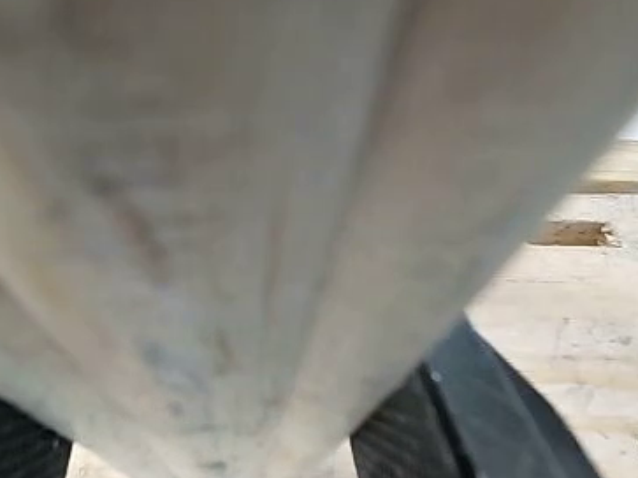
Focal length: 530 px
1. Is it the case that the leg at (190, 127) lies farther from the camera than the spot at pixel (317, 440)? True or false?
false
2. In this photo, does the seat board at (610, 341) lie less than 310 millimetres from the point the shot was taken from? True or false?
true
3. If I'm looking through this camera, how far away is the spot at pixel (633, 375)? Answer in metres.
0.139 metres
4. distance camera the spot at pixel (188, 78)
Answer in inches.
1.3 inches
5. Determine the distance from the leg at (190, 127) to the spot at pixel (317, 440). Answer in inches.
2.1 inches
